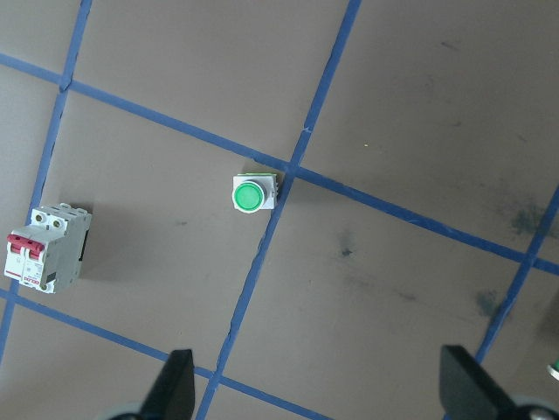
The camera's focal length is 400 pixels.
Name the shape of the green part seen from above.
Round

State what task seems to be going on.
Picking up small electrical parts

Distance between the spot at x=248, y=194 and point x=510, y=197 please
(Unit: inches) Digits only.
9.7

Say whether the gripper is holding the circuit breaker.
No

